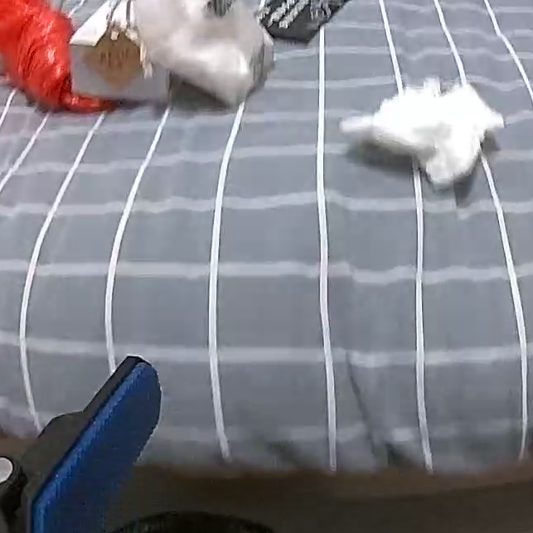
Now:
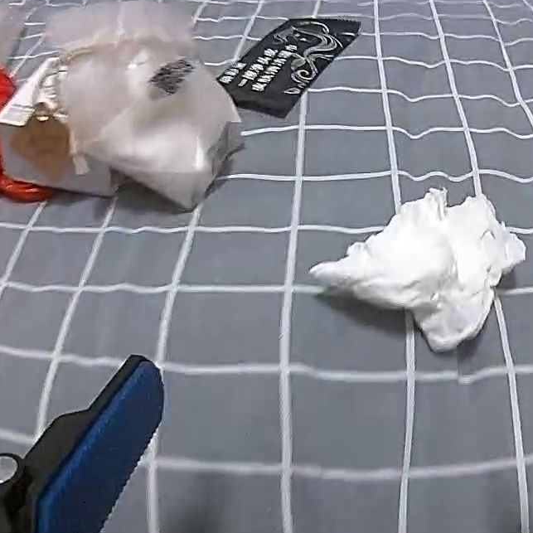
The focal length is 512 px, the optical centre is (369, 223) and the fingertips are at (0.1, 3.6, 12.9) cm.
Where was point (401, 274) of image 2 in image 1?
[407, 125]
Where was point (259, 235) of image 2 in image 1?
[293, 122]
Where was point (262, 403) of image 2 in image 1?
[304, 222]
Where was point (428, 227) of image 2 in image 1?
[426, 101]
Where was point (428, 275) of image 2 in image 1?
[428, 127]
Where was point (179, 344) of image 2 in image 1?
[234, 187]
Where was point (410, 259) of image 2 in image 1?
[414, 117]
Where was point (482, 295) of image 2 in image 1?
[471, 144]
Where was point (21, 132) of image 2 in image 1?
[93, 50]
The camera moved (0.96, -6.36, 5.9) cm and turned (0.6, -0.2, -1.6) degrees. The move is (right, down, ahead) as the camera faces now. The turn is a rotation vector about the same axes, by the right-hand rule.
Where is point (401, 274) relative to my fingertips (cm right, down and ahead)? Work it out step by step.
In image 1: (407, 125)
Lens distortion: small
Without the rotation = (407, 125) rotated by (-0.6, 0.2, 1.6) degrees = (411, 132)
Shift in y = 132 - 274 = -142 px
Pixels from centre = 132 - 223 = -91 px
Depth = (focal length * move down - pixels from centre * move ahead) / shift = (512 * (-6.36) - (-91) * 5.9) / (-142) = (-3256.32 - (-536.9)) / (-142) = -2719.42 / (-142) = 19.2 cm
Right of the camera = (x - centre x) * depth / focal length = (401 - 369) * 19.2 / 512 = 1.2 cm
Down from the camera = (y - centre y) * depth / focal length = (274 - 223) * 19.2 / 512 = 1.9 cm
From the fingertips = (right, down, depth) - fingertips = (1.2, 1.9, 19.2) - (0.1, 3.6, 12.9) = (1.1, -1.7, 6.3) cm
Would the fingertips close on that exact spot? no
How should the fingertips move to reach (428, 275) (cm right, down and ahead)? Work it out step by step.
In image 1: (428, 127)
Lens distortion: small
Without the rotation = (428, 127) rotated by (-0.6, 0.2, 1.6) degrees = (432, 134)
Shift in y = 134 - 275 = -141 px
Pixels from centre = 134 - 223 = -89 px
Depth = (focal length * move down - pixels from centre * move ahead) / shift = (512 * (-6.36) - (-89) * 5.9) / (-141) = (-3256.32 - (-525.1)) / (-141) = -2731.22 / (-141) = 19.4 cm
Right of the camera = (x - centre x) * depth / focal length = (428 - 369) * 19.4 / 512 = 2.2 cm
Down from the camera = (y - centre y) * depth / focal length = (275 - 223) * 19.4 / 512 = 2.0 cm
From the fingertips = (right, down, depth) - fingertips = (2.2, 2.0, 19.4) - (0.1, 3.6, 12.9) = (2.1, -1.6, 6.5) cm
Would the fingertips close on that exact spot? no
